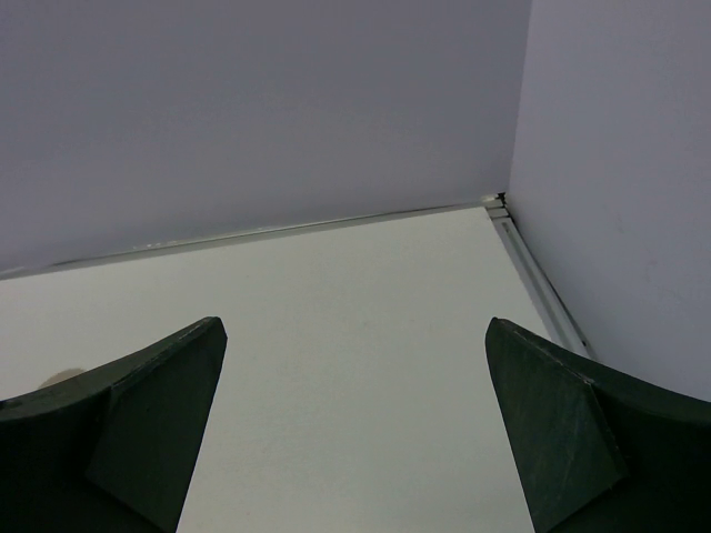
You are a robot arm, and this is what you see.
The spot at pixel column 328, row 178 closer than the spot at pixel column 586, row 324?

No.

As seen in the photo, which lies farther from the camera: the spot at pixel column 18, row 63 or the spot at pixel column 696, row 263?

The spot at pixel column 18, row 63.

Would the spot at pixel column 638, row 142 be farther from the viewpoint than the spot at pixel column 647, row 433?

Yes.

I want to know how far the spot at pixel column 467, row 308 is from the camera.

Approx. 64.1 centimeters.

